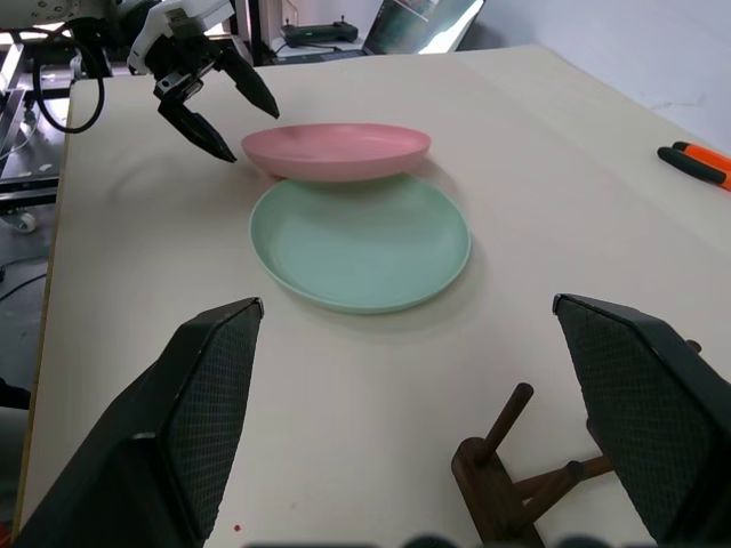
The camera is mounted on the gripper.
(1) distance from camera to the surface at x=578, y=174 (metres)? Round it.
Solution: Close to 0.50 metres.
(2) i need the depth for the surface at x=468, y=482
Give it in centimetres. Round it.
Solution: I'd estimate 24 centimetres.
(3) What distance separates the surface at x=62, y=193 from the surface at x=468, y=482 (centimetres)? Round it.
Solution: Roughly 43 centimetres.
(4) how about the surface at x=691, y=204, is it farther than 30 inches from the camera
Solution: no
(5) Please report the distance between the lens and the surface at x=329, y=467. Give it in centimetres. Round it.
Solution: Maybe 26 centimetres.
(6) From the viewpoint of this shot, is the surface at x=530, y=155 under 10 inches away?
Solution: no
